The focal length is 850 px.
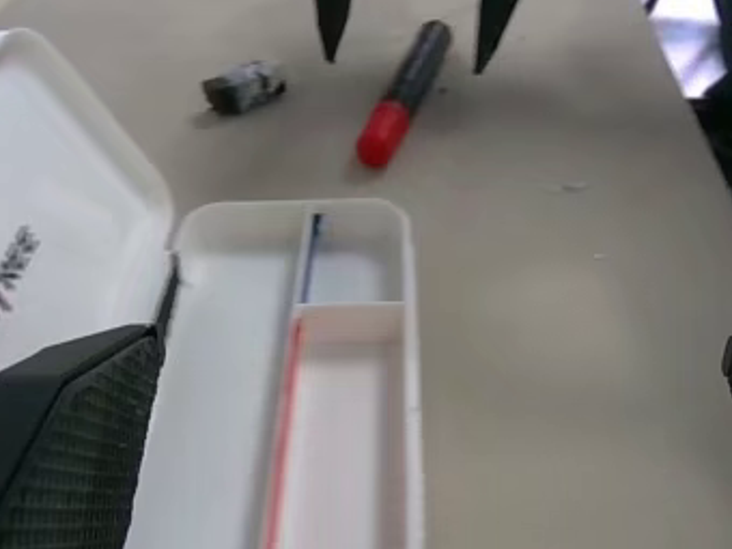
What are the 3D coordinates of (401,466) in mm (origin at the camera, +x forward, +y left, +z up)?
(240, -10, -55)

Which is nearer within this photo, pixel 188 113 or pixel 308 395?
pixel 308 395

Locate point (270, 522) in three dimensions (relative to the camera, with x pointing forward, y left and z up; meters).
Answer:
(0.227, 0.026, -0.067)

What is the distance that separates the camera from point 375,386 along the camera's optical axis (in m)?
0.265

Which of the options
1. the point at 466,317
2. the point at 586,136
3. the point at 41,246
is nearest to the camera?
the point at 41,246

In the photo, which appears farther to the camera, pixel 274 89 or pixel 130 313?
pixel 274 89

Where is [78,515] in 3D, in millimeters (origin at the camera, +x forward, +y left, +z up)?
(76, 26, -22)

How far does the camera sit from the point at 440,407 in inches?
10.16

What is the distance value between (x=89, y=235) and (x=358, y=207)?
0.109 meters

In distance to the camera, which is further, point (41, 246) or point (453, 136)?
point (453, 136)

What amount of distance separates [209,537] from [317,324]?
0.267 ft

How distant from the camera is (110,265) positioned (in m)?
0.252

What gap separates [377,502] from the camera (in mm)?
231

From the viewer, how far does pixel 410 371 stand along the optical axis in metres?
0.261

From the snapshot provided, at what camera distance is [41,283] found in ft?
0.740

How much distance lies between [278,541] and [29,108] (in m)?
0.144

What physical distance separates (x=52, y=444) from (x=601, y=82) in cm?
39.0

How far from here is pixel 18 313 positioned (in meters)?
0.213

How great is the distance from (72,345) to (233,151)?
29.6 cm

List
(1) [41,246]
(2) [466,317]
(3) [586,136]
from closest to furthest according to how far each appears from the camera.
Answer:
(1) [41,246] → (2) [466,317] → (3) [586,136]

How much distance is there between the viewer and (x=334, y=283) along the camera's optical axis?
0.304 meters

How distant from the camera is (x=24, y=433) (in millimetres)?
69
